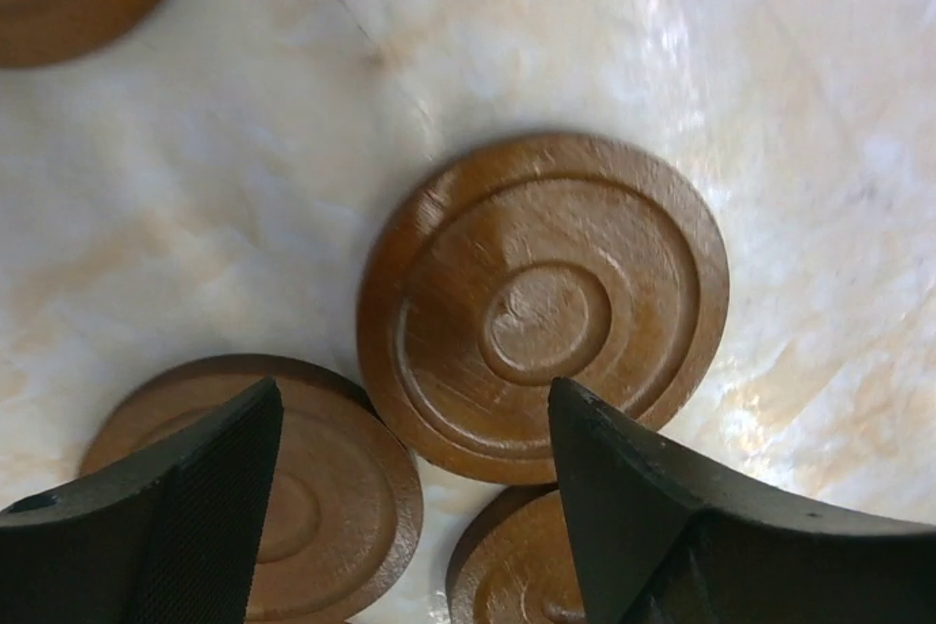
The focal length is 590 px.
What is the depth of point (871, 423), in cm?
21.0
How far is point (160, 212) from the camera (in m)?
0.16
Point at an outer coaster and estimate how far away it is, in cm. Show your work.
Pixel: (546, 273)
Edges: (368, 388), (713, 217)
Size in pixels = sqrt((713 - 368)^2 + (388 - 217)^2) = 385 px
Real size: about 11.1 cm
Distance = focal length * real size / size in pixels = 590 * 11.1 / 385 = 17.0 cm
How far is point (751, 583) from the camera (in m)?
0.06
